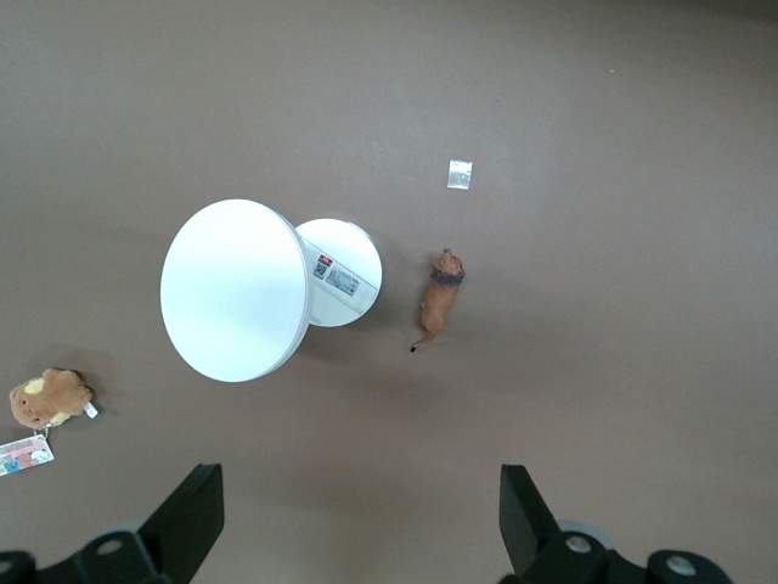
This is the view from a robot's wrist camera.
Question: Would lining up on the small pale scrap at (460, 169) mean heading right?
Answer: Yep.

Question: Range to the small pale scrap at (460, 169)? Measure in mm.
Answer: Roughly 519 millimeters.

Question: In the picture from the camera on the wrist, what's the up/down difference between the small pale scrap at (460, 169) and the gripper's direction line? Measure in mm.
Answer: Up by 171 millimeters.

